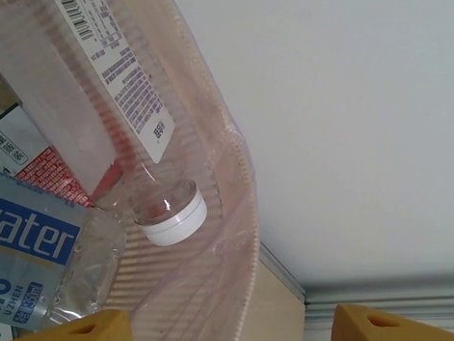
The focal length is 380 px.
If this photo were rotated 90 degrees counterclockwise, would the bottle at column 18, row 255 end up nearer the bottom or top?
bottom
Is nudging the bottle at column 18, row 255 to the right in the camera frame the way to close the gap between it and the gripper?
yes
